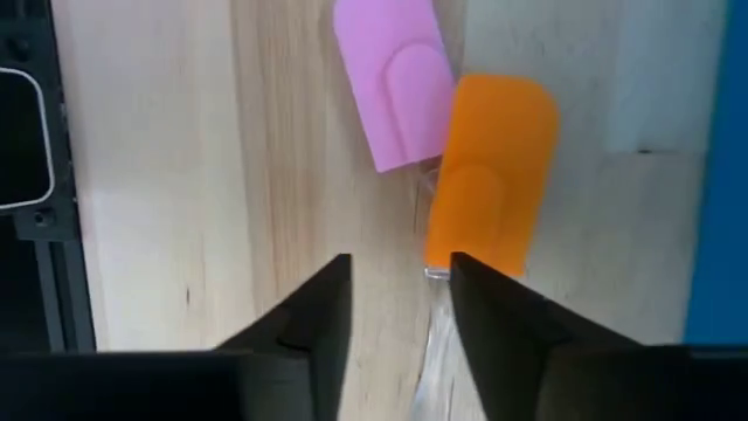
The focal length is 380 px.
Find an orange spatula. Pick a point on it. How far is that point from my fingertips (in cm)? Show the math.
Where the fingertips would meet: at (410, 273), depth ≈ 10.9 cm
Orange spatula: at (505, 115), depth ≈ 10.8 cm
Ahead = object depth − fingertip depth = 10.8 − 10.9 = -0.1 cm
Right of the fingertips ≈ 2.7 cm
Down from the fingertips ≈ -4.5 cm
Distance = √(ahead² + right² + down²) = √((-0.1)² + 2.7² + (-4.5)²) = 5.2 cm
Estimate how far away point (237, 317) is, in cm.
14.5
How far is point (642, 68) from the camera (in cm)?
11.4
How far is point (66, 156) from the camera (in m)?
0.136
